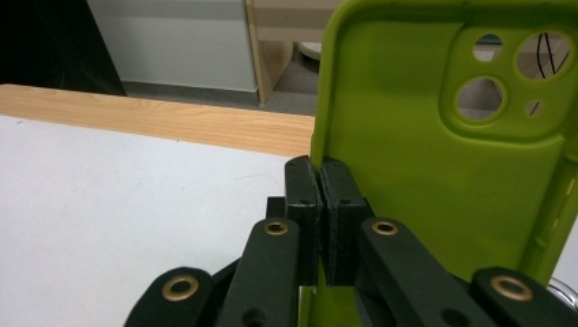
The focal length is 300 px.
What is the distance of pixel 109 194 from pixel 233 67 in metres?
1.257

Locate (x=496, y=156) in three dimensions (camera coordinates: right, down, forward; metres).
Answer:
(0.068, -0.002, 0.096)

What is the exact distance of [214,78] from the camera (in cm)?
147.2

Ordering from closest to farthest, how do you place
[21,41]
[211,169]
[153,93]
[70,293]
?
[70,293] → [211,169] → [21,41] → [153,93]

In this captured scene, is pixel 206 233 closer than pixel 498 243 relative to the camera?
No

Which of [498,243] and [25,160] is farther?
[25,160]

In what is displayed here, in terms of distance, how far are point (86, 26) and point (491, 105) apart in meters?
1.806

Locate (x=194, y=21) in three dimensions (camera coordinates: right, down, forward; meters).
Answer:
(-0.412, -0.621, 1.290)

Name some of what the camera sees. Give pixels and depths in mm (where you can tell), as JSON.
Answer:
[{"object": "wooden strip", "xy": [137, 116], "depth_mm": 371}, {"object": "lime-green phone case", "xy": [436, 136]}]

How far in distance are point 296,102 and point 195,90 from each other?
534 millimetres

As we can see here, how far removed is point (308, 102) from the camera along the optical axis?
4.945ft

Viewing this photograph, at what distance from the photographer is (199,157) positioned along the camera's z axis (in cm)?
27.4

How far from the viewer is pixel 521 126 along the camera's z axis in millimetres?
93

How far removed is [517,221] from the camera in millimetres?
101

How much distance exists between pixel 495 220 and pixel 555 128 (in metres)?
0.034

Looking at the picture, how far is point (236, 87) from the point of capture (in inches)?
58.35

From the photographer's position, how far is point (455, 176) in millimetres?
101

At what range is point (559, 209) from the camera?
0.307ft
